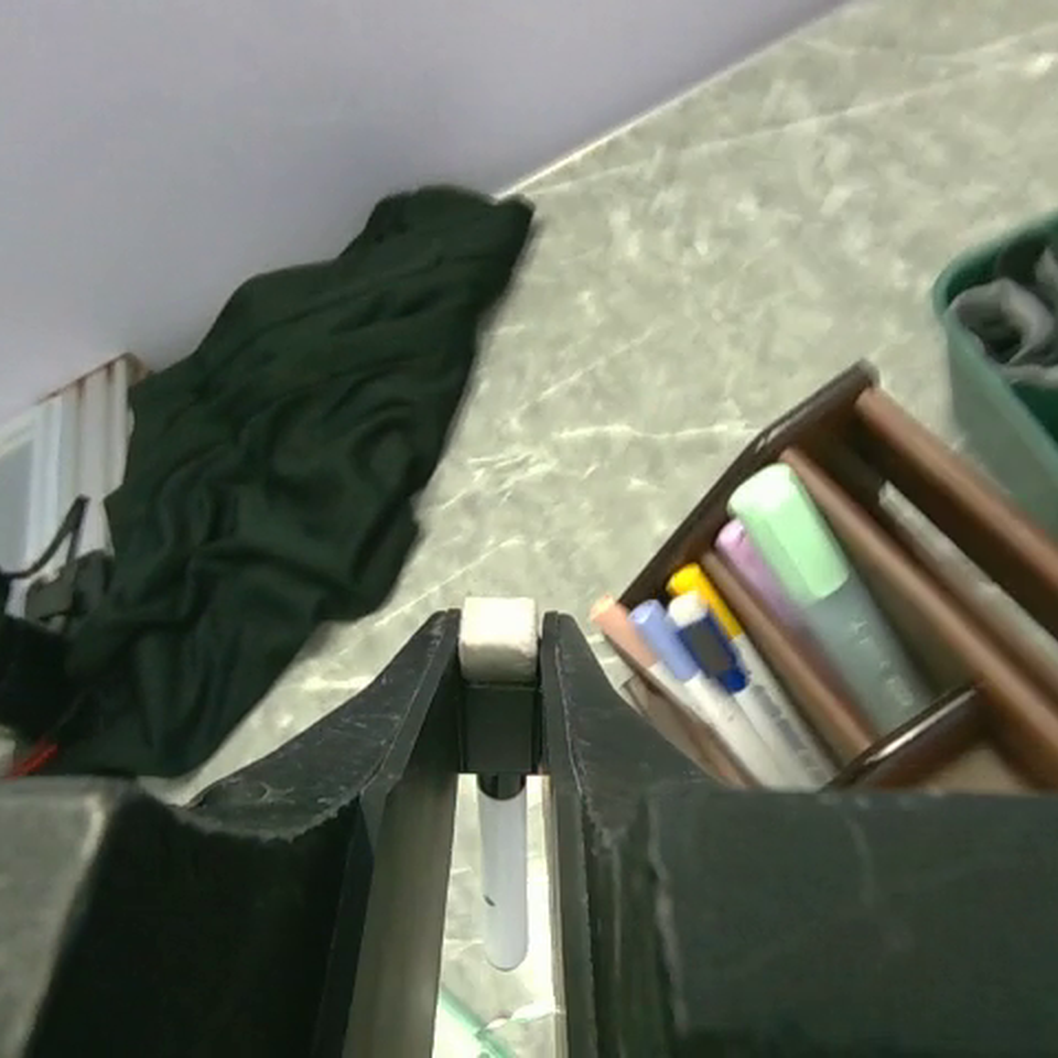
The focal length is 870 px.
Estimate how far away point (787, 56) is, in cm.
59.4
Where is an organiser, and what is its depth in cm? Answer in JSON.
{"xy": [1012, 726], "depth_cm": 24.9}
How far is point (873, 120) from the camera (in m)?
0.54
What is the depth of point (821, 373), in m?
0.47
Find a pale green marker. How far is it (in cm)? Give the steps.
Pixel: (772, 505)
Endpoints: (803, 616), (858, 579)
Apparent span = sqrt((858 - 803)^2 + (616 - 579)^2) = 66 px
Real span: about 2.2 cm
Distance = focal length * real span / apparent span = 870 * 2.2 / 66 = 29.0 cm
